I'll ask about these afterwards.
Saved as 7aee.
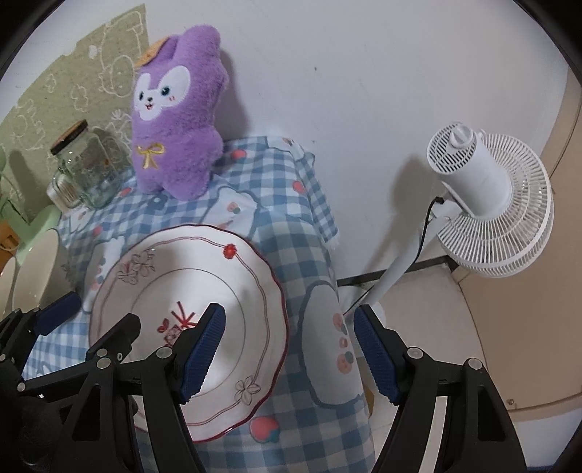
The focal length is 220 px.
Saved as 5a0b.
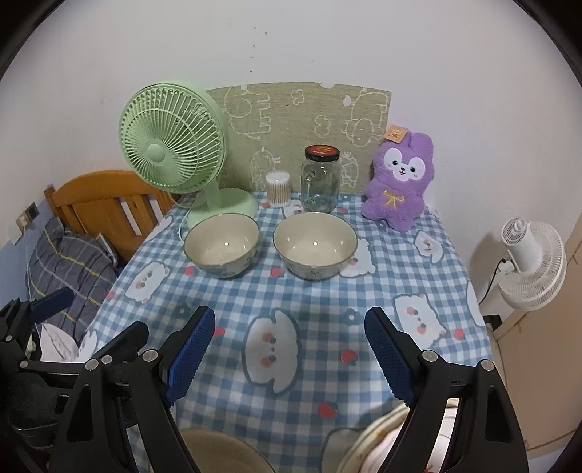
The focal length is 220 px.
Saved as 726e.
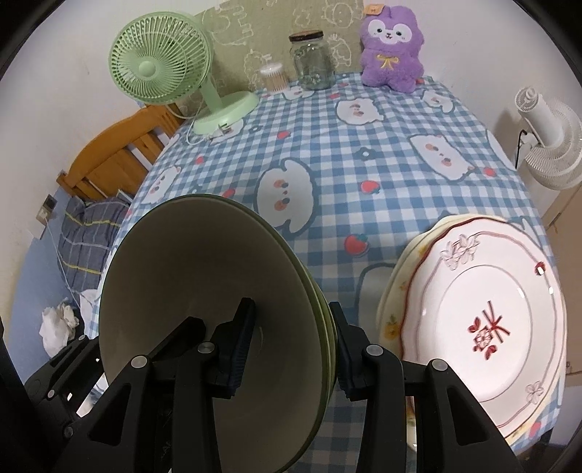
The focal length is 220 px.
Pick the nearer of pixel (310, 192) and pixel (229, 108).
Pixel (310, 192)
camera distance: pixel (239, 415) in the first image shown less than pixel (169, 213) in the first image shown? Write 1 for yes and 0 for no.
1
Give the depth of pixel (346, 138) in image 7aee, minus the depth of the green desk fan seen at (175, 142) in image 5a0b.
8.4 cm
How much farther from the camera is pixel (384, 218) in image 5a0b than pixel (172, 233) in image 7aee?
26.6 cm
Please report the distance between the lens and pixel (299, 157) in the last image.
29.6 cm
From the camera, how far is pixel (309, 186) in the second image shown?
44.5 cm
